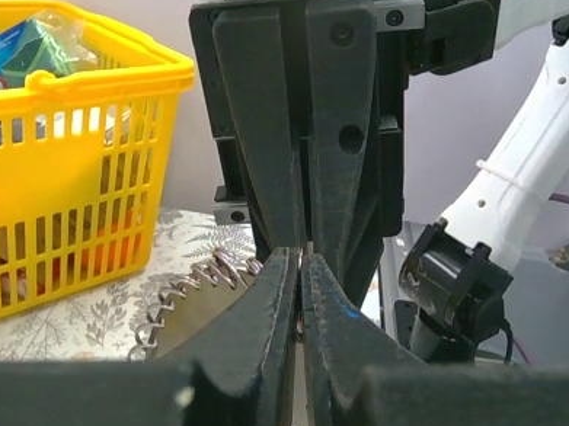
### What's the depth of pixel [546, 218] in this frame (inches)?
30.4

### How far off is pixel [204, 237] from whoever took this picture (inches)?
28.4

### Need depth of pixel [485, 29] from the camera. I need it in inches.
11.4

